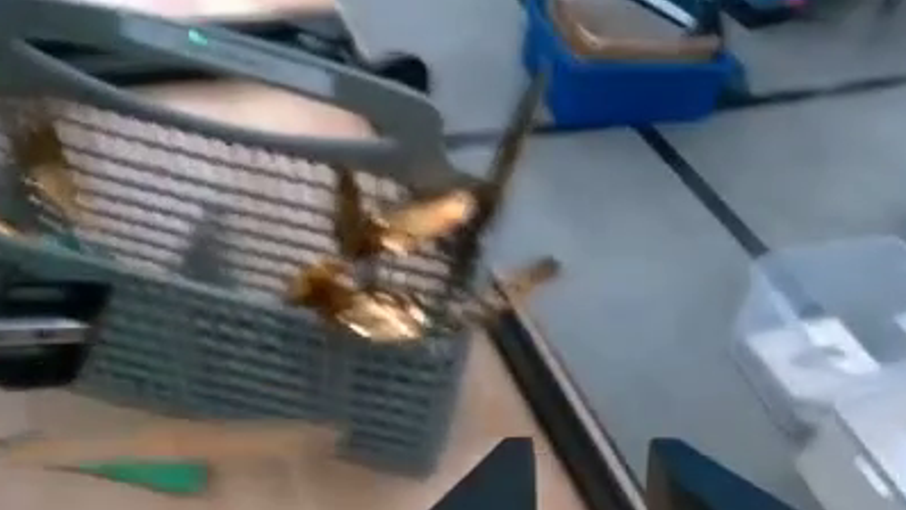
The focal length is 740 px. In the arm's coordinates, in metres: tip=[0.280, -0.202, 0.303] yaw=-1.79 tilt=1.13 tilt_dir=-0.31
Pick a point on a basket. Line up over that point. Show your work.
Basket: at (385, 237)
Going straight down, the gripper lands: below the image
Gap right in the image ≈ -0.048 m
Gap up in the image ≈ 0.237 m
Image right, in the arm's axes = (cos(yaw), sin(yaw)) = (cos(-1.79), sin(-1.79)) = (-0.217, -0.976)
Image up, in the arm's axes = (-sin(yaw), cos(yaw)) = (0.976, -0.217)
Move = gap right * image right + gap up * image up = -0.048 * (-0.217, -0.976) + 0.237 * (0.976, -0.217) = (0.242, -0.005) m
Target = tip + move = (0.280, -0.202) + (0.242, -0.005) = (0.522, -0.207) m
Length of the move = sqrt(0.242^2 + (-0.005)^2) = 0.242 m
Already lined up (within 0.02 m)? 0.242 >= 0.02, so no
